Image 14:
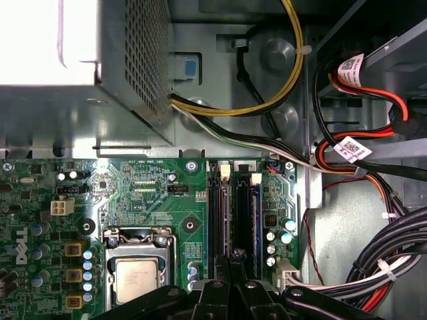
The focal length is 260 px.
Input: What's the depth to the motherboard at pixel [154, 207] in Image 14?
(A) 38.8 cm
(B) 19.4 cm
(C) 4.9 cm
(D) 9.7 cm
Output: (B)
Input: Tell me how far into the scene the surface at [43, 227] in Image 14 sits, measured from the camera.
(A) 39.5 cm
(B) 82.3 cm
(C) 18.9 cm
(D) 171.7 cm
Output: (C)
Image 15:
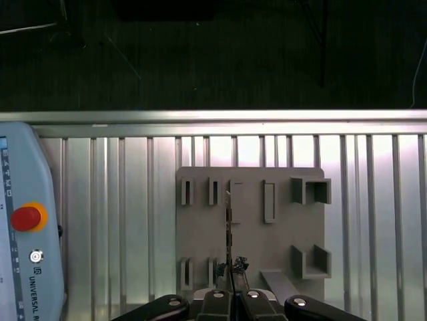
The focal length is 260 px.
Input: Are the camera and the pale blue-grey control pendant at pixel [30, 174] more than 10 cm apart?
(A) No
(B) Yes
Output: (B)
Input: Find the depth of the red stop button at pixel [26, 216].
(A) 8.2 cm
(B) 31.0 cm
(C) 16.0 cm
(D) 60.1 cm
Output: (B)
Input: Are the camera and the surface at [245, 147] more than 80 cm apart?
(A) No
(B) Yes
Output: (A)
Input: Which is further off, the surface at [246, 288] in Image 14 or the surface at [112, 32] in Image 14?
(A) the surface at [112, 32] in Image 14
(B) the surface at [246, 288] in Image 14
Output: (B)
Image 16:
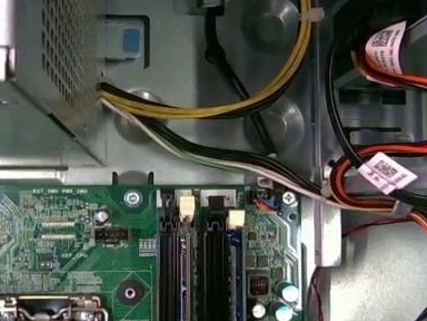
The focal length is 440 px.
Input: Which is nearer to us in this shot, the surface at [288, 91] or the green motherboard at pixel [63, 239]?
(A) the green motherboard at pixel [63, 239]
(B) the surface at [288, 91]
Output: (A)
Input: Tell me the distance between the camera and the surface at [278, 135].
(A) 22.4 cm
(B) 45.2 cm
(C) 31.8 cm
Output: (A)
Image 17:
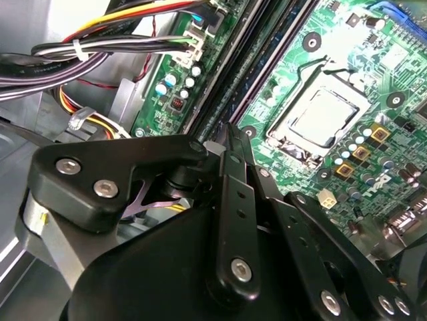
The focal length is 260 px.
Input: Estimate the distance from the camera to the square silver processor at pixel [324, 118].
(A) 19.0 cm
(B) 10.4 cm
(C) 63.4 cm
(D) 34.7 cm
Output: (A)
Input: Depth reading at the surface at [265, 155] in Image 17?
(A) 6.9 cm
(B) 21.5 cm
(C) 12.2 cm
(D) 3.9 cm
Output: (B)
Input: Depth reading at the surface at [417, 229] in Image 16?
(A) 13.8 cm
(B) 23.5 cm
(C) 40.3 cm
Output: (B)
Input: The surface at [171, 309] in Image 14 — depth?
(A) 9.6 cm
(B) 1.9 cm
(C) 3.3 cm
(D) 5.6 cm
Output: (A)
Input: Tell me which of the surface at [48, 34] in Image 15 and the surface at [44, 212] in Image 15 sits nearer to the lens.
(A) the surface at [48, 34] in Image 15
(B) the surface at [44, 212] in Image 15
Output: (B)
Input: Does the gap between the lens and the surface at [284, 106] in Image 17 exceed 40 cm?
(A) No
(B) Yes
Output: (A)
